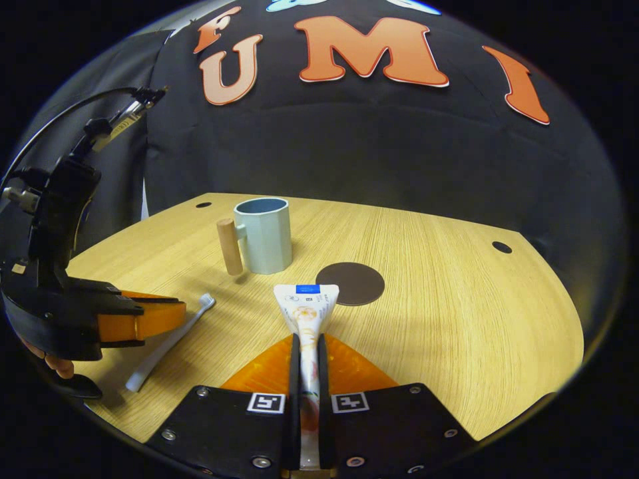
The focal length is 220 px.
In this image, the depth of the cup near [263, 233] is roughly 25.0 cm.
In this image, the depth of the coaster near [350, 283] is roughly 26.0 cm.
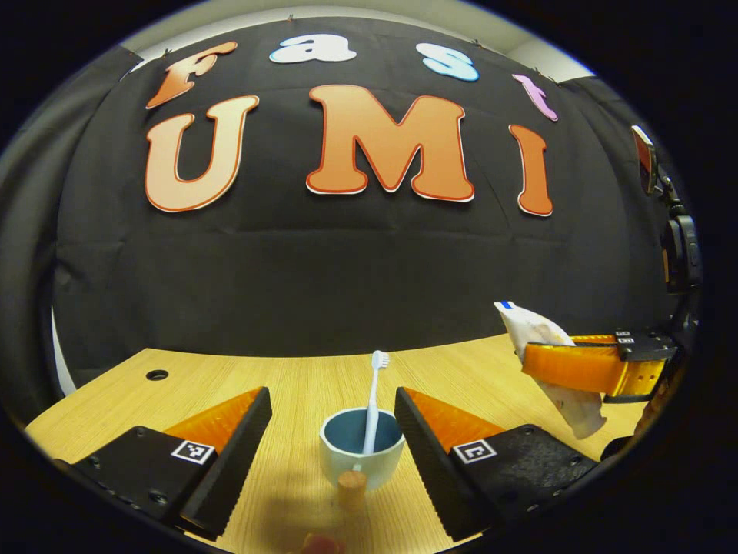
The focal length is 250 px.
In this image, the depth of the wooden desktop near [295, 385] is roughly 42.9 cm.
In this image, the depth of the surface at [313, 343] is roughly 54.3 cm.
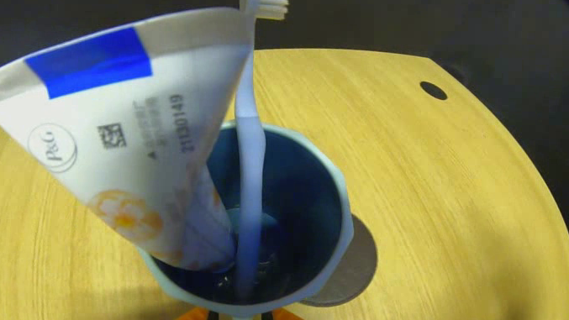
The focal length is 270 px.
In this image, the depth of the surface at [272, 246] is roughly 16.0 cm.
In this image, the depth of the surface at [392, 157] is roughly 30.6 cm.
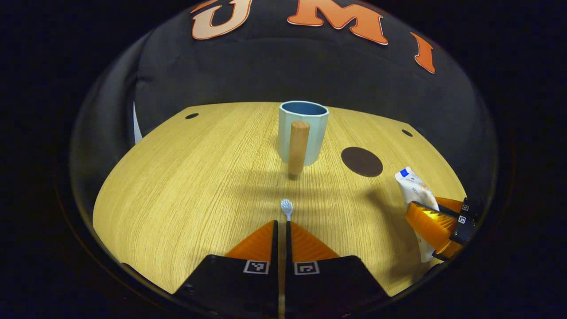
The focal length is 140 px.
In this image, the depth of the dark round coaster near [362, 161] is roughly 25.5 cm.
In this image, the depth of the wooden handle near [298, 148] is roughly 17.4 cm.
